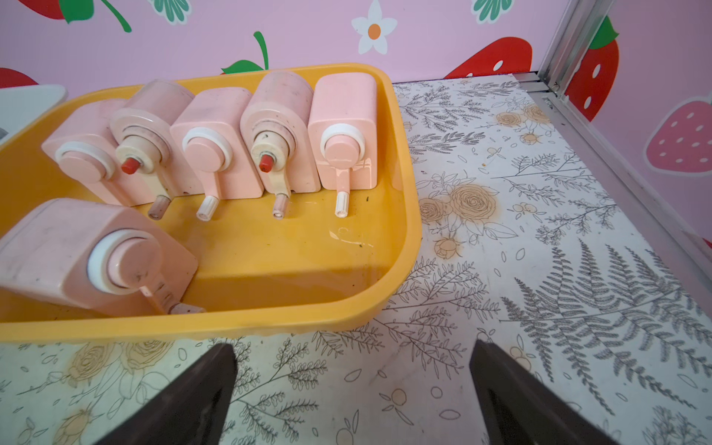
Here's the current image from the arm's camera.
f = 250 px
What's the depth of the spot at pixel column 339, row 214 in this frame? Tell me briefly. Roughly 0.219 meters.
What's the depth of the spot at pixel column 85, row 229 in this frame? Tell me briefly. Roughly 0.136 meters.
What's the depth of the spot at pixel column 520, row 320 in this frame? Tell me briefly. Roughly 0.168 meters.
What's the depth of the spot at pixel column 634, row 360 in this frame? Tell me briefly. Roughly 0.150 meters.
What's the depth of the spot at pixel column 517, row 415 in this frame? Tell me briefly. Roughly 0.076 meters.
